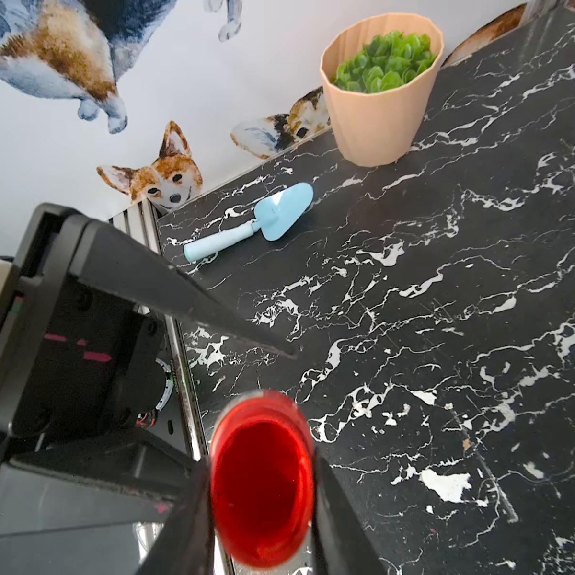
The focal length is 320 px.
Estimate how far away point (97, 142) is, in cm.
46.5
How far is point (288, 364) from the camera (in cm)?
38.3
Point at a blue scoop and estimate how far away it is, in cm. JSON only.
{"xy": [280, 208], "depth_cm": 45.8}
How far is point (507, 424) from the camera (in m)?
0.301
